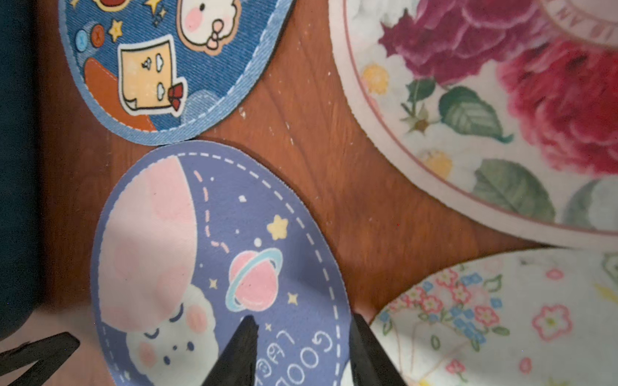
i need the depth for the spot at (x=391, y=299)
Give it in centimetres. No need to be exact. 10 cm
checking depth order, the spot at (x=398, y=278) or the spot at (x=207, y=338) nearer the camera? The spot at (x=398, y=278)
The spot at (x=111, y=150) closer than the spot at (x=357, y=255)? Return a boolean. False
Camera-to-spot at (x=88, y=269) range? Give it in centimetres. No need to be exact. 17 cm
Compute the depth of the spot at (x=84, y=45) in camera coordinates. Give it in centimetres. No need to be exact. 16 cm
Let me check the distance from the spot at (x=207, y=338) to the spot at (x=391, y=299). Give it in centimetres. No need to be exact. 10 cm
